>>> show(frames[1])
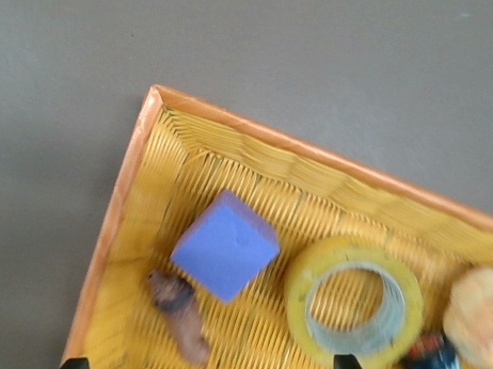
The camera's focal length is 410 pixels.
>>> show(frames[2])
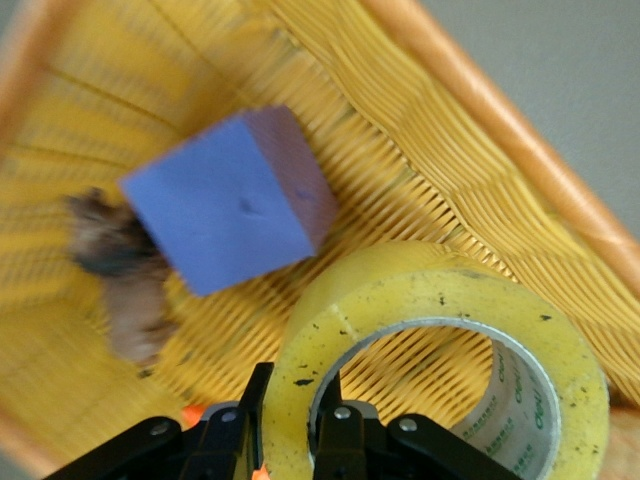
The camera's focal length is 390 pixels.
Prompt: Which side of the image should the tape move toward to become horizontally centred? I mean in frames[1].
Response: left

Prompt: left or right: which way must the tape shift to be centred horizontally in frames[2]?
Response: left

